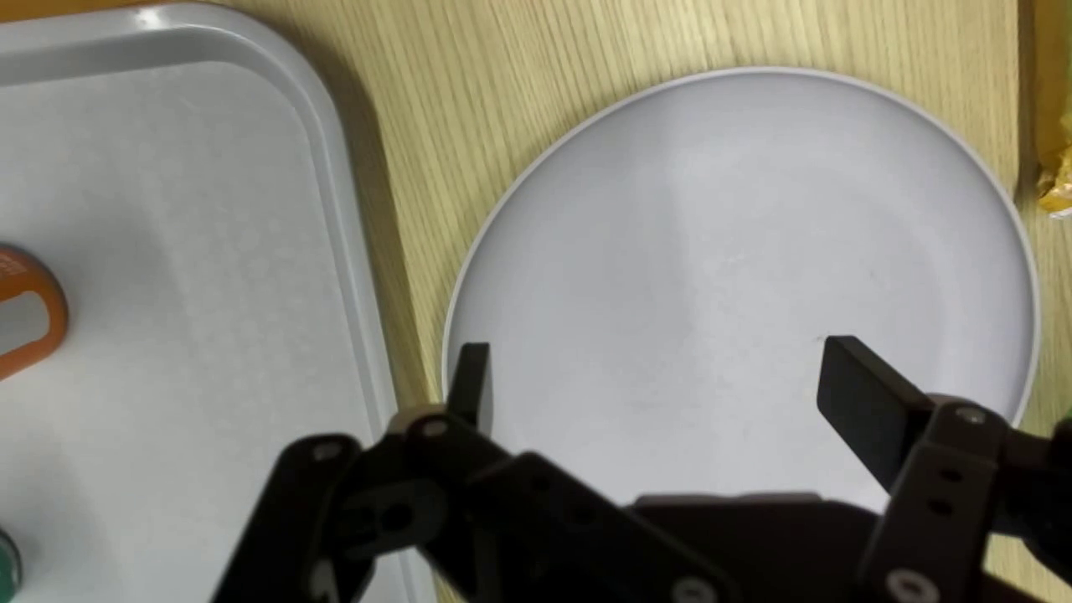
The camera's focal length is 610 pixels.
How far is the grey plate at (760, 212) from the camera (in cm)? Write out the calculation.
Real size ≈ 25.0 cm
Edge pixels: (459, 279), (1036, 292)
Size in pixels = sqrt((1036 - 459)^2 + (292 - 279)^2) = 577 px
Distance from the camera = focal length * real size / size in pixels = 610 * 25.0 / 577 = 26.4 cm
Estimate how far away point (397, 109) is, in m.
0.258
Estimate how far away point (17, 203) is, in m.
0.265
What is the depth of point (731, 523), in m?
0.089
